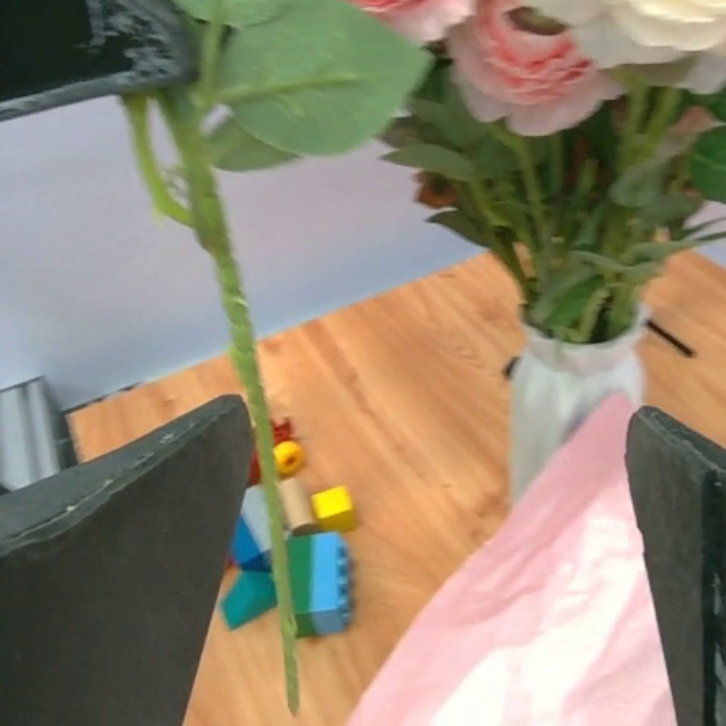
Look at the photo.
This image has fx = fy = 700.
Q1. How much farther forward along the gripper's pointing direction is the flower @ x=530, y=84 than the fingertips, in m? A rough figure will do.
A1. The flower @ x=530, y=84 is 0.12m ahead.

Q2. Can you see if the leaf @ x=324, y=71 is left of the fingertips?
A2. Yes

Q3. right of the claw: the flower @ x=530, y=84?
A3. Yes

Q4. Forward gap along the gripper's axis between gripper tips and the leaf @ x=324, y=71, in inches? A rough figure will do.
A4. 2in ahead.

